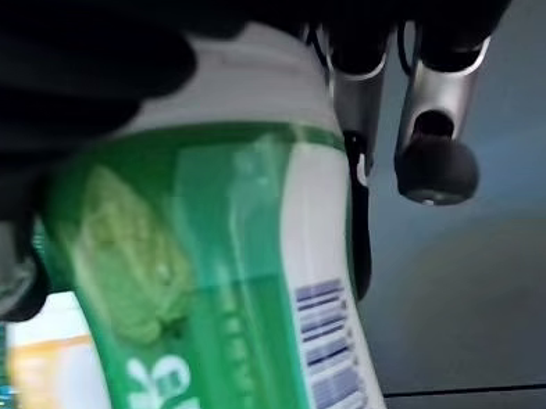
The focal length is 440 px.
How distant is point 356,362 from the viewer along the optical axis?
0.070 m

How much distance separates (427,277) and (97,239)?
271 millimetres

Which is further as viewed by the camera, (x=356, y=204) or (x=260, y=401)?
(x=356, y=204)

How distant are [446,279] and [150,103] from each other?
0.270m

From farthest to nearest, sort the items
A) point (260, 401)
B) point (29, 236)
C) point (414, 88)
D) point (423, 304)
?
point (423, 304) → point (414, 88) → point (29, 236) → point (260, 401)

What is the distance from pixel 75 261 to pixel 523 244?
268 mm

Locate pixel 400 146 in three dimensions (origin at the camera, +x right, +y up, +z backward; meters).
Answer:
(0.033, 0.015, -0.110)

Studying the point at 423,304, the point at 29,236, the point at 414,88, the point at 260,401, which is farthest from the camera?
the point at 423,304

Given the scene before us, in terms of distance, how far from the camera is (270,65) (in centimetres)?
6.9

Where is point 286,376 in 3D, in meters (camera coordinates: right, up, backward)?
(0.002, -0.026, -0.063)

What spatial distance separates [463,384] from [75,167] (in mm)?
285

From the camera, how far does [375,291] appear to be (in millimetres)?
321

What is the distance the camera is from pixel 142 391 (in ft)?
0.214

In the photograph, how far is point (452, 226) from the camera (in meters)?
0.292

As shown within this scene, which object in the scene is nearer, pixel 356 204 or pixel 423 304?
pixel 356 204

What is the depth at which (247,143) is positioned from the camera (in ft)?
0.216

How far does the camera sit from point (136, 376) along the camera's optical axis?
65mm

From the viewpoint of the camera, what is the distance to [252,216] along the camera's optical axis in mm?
65

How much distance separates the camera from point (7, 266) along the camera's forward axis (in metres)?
0.085

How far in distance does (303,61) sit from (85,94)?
1.29 inches

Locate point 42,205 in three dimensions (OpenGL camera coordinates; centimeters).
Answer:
(-3.6, 0.0, -7.3)

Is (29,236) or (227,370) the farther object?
(29,236)

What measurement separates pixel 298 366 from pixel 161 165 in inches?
1.41
